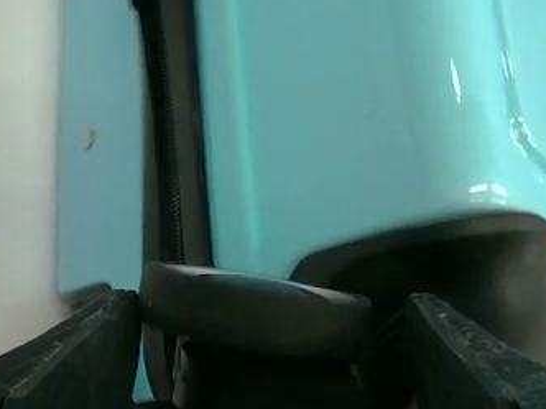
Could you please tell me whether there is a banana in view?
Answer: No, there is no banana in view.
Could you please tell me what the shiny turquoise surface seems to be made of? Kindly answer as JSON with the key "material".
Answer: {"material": "plastic"}
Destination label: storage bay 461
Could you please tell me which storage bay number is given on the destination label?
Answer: The label gives storage bay 461.
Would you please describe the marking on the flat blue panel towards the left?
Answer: It has a small brownish spot on it.
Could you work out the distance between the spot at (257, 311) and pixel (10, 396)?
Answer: 6.2 cm
